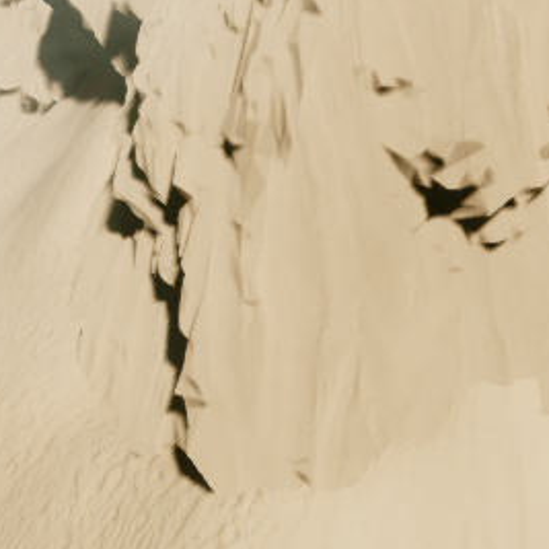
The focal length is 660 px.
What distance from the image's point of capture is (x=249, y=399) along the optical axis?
45.0 feet

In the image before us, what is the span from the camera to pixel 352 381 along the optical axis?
13539 millimetres

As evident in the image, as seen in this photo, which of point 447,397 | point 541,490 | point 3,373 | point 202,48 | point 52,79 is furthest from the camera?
point 52,79

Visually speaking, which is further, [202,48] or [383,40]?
[202,48]

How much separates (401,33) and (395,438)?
8.22 metres

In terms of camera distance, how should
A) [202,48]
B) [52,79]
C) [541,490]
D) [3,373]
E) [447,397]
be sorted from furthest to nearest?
[52,79] → [3,373] → [202,48] → [447,397] → [541,490]

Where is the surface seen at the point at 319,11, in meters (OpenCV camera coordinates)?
(0.99, -5.76, 13.59)

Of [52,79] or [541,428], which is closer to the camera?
[541,428]

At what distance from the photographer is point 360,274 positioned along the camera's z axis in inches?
553

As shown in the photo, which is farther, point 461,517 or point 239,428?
point 239,428

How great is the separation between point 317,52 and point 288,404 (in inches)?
282

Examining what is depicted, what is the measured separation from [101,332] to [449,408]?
9.89 meters

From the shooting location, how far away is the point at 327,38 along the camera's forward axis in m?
13.3

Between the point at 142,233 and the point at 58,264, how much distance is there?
14.6 ft

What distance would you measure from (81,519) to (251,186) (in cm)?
770

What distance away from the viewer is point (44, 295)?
21.7 meters

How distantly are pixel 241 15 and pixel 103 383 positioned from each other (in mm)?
10216

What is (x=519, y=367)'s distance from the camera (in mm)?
13284

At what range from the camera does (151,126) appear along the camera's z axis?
17998 millimetres

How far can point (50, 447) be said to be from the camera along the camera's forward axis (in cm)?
1718

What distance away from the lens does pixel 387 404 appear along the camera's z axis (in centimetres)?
1356

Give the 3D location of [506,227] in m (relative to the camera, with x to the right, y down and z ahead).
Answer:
(4.98, -1.03, 13.58)

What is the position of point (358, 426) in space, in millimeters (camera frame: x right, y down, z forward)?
(1712, 2829, 13333)
